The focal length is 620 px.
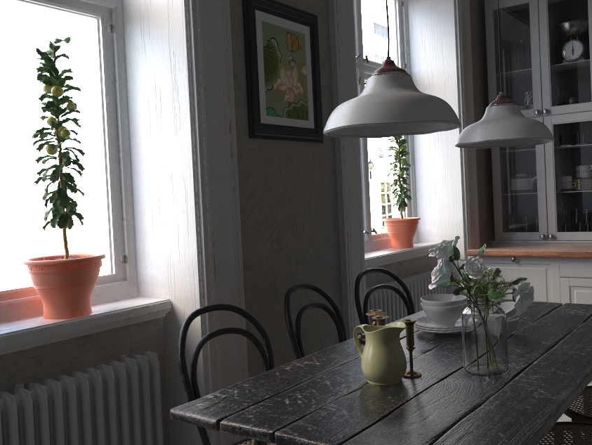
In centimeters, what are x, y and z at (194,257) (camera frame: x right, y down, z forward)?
(-38, 13, 240)

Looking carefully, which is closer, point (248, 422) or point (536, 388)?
point (248, 422)

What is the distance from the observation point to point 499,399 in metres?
1.62

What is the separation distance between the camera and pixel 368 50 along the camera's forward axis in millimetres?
10907

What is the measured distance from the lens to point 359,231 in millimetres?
3230

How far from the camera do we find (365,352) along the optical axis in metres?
1.82

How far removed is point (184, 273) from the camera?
8.00 feet

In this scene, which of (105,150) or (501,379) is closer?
(501,379)

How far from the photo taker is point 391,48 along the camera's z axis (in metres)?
11.6

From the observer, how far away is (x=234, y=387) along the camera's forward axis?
188 cm

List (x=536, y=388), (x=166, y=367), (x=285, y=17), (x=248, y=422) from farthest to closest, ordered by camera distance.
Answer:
(x=285, y=17)
(x=166, y=367)
(x=536, y=388)
(x=248, y=422)

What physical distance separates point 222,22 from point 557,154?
9.46ft

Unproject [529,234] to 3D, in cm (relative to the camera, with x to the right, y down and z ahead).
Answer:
(172, 9, 450)

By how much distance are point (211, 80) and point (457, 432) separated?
5.24ft

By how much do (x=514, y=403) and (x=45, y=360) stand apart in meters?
1.51

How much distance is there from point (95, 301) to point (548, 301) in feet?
9.49

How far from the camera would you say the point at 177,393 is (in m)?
2.51

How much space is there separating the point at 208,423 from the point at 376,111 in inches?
35.5

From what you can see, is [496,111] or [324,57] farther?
[324,57]

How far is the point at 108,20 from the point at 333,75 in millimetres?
1092

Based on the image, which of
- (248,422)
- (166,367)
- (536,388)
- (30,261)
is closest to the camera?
(248,422)

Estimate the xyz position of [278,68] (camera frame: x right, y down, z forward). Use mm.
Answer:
(-78, -685, 2767)

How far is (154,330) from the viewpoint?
250 centimetres
